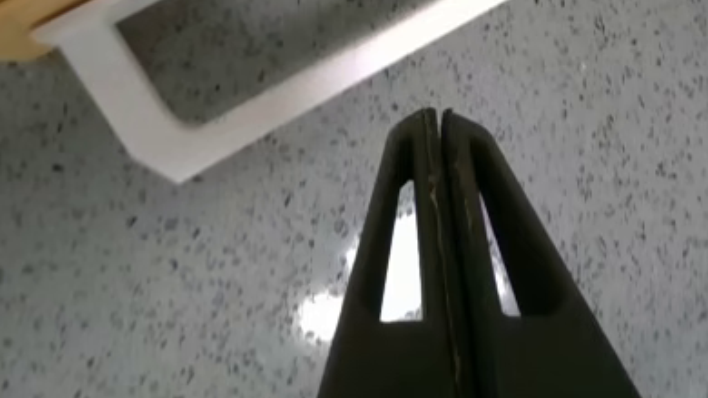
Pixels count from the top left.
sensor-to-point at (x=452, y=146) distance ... 105 millimetres.
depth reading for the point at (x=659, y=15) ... 244 millimetres.
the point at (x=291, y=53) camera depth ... 220 millimetres.
